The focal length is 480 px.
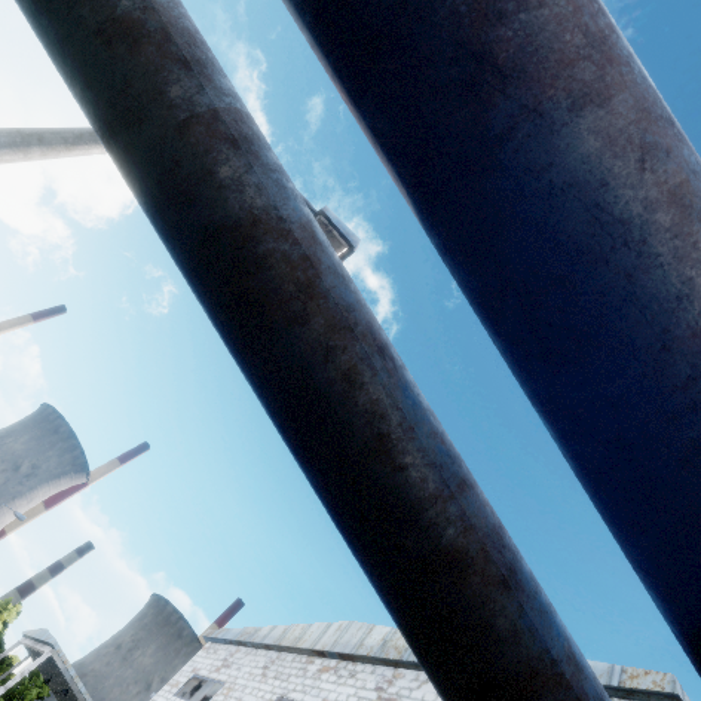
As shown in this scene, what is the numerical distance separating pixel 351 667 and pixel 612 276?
16141mm

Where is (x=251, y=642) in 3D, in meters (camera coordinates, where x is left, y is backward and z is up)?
(3.90, -18.09, -11.36)

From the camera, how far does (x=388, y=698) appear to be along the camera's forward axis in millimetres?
12082

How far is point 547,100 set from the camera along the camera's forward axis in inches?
38.8

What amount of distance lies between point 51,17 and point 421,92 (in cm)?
156

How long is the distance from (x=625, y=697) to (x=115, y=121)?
38.9 ft

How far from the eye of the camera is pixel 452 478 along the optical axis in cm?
177

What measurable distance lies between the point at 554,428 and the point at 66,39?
6.94 feet

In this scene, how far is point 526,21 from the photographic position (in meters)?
0.98

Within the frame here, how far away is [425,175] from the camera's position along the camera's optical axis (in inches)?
45.3

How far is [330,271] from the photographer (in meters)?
1.77

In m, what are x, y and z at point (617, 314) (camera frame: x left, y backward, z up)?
(-0.54, -1.02, 0.07)

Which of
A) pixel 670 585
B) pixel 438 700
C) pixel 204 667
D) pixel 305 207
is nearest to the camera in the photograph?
pixel 670 585

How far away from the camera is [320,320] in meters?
1.68

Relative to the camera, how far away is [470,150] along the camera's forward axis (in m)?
1.05

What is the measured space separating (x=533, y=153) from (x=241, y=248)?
100 centimetres

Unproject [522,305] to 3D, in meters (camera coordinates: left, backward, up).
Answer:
(-0.39, -1.12, 0.10)

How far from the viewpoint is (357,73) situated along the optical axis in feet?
3.81

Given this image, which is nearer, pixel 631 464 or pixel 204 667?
pixel 631 464

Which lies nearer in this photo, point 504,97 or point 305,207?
point 504,97

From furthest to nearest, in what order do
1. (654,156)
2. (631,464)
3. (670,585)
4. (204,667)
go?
(204,667), (670,585), (631,464), (654,156)

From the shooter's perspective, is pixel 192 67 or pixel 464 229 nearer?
pixel 464 229

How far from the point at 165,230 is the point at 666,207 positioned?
1545mm
